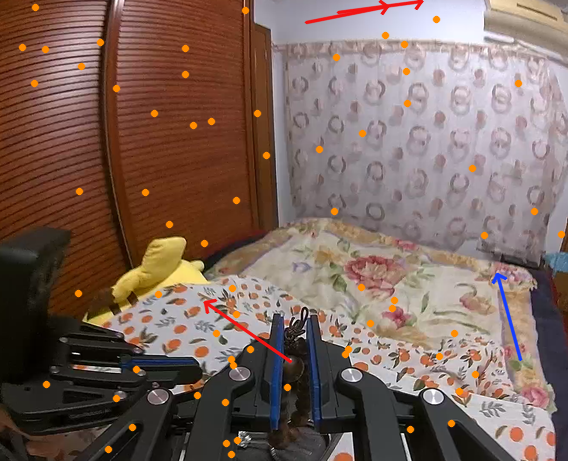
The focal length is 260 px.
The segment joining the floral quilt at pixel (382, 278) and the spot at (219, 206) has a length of 76.8cm.
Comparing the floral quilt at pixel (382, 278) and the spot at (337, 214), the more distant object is the spot at (337, 214).
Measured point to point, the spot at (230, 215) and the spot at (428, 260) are 95.2cm apart.
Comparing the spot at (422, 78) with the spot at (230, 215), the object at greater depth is the spot at (422, 78).
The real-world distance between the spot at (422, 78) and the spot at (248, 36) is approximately 122.7cm.
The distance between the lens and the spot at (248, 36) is 105.3cm.
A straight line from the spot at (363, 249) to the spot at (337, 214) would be 98.6cm long.
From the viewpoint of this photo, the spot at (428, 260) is 107.5cm away.
